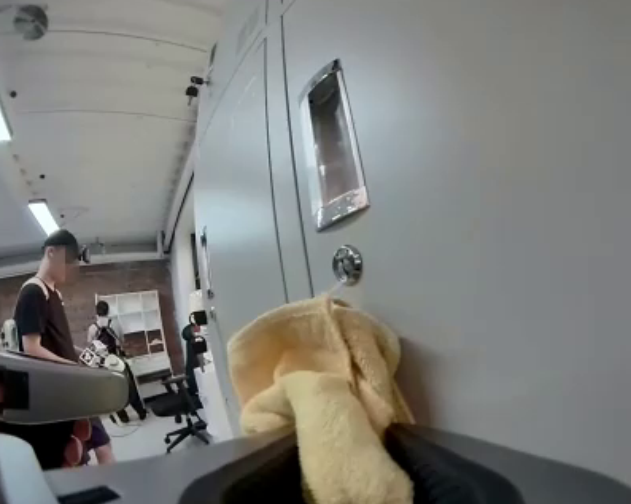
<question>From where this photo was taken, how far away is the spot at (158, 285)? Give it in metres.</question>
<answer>3.925</answer>
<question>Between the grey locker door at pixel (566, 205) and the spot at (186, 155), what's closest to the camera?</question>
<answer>grey locker door at pixel (566, 205)</answer>
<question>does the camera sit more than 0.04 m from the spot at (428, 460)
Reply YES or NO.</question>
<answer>YES</answer>
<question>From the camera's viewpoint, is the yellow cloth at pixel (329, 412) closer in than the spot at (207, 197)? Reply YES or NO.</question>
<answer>YES</answer>
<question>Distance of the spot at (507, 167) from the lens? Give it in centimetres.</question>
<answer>6.6</answer>
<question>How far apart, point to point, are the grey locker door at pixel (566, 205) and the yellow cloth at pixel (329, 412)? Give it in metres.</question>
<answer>0.104</answer>
